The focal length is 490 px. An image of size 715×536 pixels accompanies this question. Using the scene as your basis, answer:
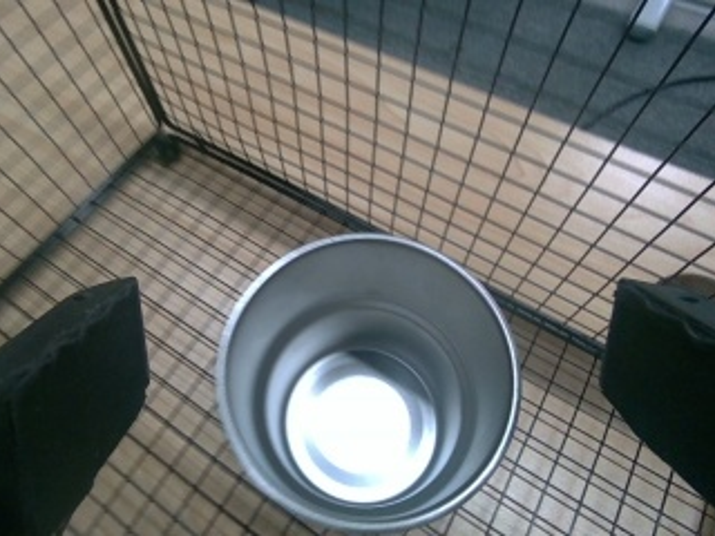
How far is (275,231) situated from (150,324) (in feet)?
0.253

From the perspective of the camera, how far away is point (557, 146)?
279 mm

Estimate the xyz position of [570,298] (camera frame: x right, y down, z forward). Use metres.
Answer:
(0.100, 0.014, 0.235)

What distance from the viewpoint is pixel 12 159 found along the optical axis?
0.276 metres

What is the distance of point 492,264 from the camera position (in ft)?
0.793

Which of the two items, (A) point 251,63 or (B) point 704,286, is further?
(A) point 251,63

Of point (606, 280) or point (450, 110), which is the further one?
point (450, 110)

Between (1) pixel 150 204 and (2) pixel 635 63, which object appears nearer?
(1) pixel 150 204

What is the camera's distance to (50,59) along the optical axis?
1.058 ft

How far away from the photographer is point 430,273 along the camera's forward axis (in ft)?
0.493

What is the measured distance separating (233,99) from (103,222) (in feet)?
0.355

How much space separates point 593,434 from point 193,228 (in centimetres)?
21.0

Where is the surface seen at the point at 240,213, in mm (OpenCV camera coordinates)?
(-63, -29, 257)

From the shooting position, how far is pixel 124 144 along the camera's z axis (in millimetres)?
281

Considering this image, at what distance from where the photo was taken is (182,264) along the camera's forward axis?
243 millimetres

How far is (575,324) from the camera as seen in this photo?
0.747 feet

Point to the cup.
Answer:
[369,378]
